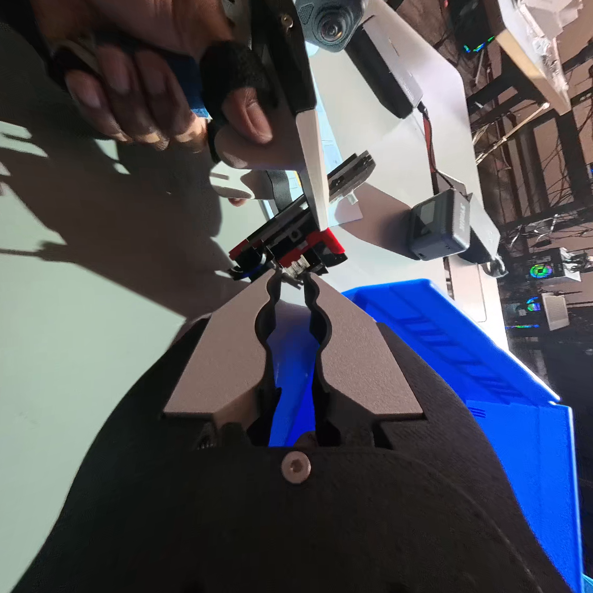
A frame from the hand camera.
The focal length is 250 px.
more remote of the spot at pixel <354, 73> and the spot at pixel <111, 84> = The spot at pixel <354, 73>.
depth reading for the spot at pixel <561, 448> = 26.5 cm.
sensor-to-spot at pixel <30, 347> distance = 14.0 cm.
camera depth of the spot at pixel <538, 86> = 97.1 cm.
the spot at pixel <144, 55> depth from viewpoint = 12.4 cm.
